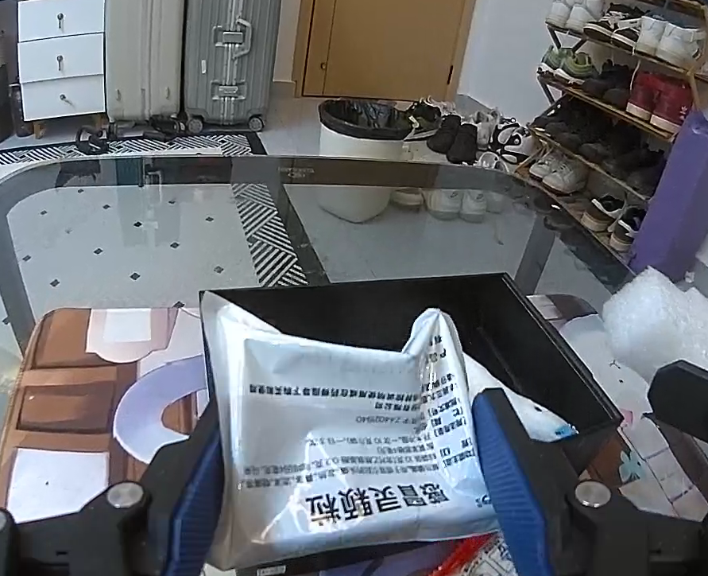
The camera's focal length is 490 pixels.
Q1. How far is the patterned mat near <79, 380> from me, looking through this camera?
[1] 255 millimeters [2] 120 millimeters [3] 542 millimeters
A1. [1] 255 millimeters

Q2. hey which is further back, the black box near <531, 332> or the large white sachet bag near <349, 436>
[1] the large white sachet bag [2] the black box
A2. [2] the black box

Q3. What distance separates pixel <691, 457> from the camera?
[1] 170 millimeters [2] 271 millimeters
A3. [2] 271 millimeters

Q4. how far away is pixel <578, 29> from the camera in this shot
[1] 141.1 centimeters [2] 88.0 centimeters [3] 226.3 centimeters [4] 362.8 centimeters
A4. [1] 141.1 centimeters

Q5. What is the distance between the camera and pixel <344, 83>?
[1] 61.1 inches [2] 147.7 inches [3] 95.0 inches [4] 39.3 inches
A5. [3] 95.0 inches

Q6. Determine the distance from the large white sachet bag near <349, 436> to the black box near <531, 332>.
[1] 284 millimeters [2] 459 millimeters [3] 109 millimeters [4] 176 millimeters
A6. [4] 176 millimeters

